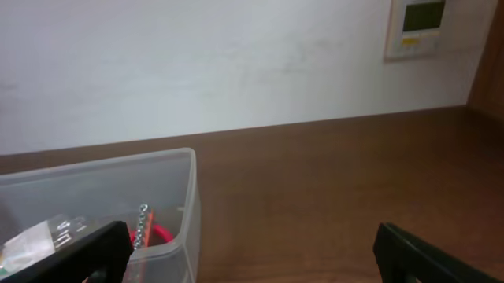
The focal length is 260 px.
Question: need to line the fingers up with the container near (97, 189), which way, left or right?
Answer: left

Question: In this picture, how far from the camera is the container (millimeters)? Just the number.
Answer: 393

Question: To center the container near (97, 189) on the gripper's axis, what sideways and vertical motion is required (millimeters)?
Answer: 238 left; 161 down

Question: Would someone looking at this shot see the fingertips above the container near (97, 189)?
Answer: no

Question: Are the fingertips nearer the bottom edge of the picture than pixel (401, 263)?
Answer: no

